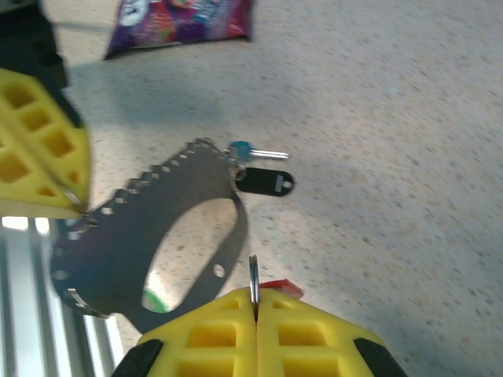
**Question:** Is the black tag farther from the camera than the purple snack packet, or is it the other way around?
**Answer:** purple snack packet

